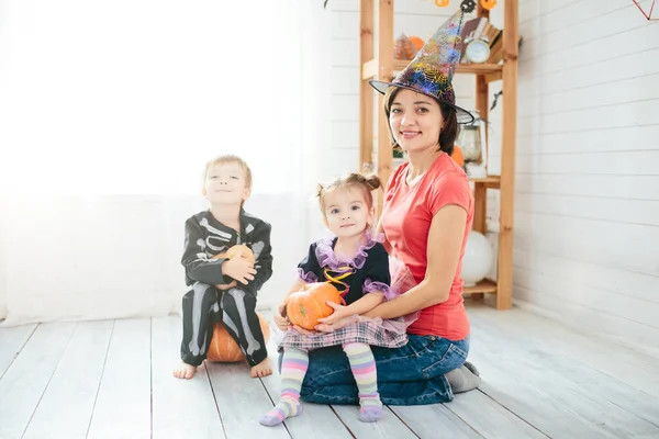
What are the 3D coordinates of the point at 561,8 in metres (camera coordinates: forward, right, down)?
(3.23, 1.11, -1.01)

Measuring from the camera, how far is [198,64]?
334 centimetres

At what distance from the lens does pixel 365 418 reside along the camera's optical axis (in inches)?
78.4

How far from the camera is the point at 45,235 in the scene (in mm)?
3277

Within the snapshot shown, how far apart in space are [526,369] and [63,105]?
2.39 metres

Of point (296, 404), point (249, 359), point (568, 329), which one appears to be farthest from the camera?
point (568, 329)

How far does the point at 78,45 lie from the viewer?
10.5 ft

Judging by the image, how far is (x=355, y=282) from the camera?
214 centimetres

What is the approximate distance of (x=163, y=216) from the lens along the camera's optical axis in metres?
3.40

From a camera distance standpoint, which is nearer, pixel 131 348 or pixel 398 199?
pixel 398 199

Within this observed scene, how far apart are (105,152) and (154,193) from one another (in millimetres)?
304

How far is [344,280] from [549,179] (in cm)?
163

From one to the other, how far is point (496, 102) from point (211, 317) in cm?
211

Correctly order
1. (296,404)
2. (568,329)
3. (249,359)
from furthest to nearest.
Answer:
(568,329) → (249,359) → (296,404)

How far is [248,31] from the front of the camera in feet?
11.1

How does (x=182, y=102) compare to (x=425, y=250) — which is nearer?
(x=425, y=250)

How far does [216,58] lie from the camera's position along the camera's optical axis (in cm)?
337

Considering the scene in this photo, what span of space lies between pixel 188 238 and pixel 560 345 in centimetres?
159

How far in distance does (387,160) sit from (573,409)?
4.86 ft

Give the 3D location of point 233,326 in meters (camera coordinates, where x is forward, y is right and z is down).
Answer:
(2.46, -0.35, 0.39)

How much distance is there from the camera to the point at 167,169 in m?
3.32

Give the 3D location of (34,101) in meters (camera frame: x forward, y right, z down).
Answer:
(3.18, -1.39, -0.56)

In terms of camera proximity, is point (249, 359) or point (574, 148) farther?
point (574, 148)
